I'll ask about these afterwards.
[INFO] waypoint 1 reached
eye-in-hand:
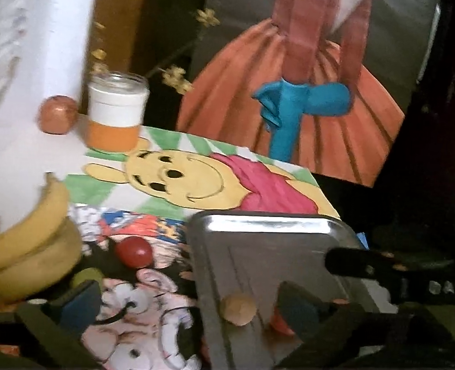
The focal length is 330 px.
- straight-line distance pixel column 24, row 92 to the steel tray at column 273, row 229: 16.0 inches
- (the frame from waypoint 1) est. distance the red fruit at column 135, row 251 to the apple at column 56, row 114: 11.6 inches
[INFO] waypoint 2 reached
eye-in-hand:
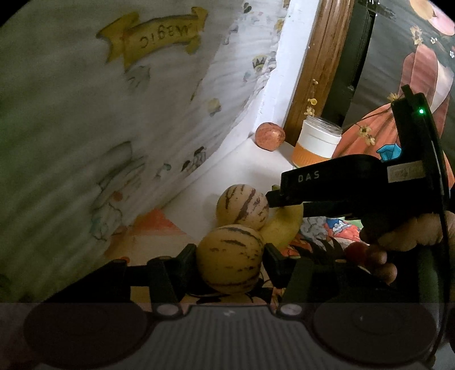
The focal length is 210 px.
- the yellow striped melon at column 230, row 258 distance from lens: 5.0 inches
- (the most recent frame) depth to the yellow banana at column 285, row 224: 7.9 inches
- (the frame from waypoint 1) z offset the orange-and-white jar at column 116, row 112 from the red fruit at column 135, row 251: 6.1 inches
